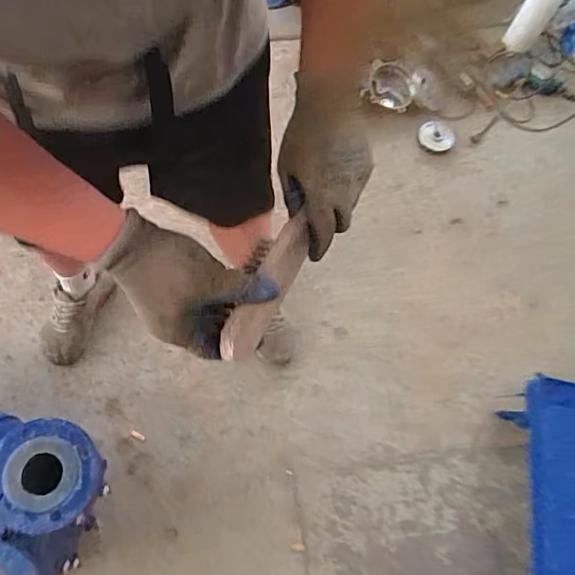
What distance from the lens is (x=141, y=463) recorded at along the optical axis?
120.4 centimetres

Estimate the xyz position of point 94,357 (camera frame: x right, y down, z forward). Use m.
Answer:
(-0.509, 0.184, 1.302)

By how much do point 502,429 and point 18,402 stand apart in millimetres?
1215

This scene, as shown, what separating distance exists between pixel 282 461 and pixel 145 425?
0.349 meters

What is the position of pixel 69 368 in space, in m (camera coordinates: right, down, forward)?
(-0.567, 0.211, 1.280)

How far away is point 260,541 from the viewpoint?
3.793 ft

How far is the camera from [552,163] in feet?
5.483

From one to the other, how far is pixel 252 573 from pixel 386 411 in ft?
1.631

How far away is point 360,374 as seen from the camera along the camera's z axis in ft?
4.361

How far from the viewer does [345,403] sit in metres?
1.294

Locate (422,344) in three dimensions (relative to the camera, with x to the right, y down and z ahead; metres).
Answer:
(0.364, 0.155, 1.378)

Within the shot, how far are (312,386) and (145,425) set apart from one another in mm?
428

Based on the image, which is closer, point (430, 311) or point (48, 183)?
point (48, 183)

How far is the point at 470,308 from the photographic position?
55.65 inches

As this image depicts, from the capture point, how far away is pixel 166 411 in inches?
49.18

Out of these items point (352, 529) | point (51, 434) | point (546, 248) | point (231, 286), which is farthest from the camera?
point (546, 248)

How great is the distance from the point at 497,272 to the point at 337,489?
76.0 cm

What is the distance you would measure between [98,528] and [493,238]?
4.265 feet

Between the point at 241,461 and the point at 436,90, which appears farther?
the point at 436,90

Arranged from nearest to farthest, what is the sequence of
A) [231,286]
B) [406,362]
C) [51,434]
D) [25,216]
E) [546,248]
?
[25,216], [231,286], [51,434], [406,362], [546,248]

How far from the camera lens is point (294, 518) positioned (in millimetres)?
1175

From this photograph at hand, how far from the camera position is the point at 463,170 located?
63.60 inches

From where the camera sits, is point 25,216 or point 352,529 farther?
point 352,529
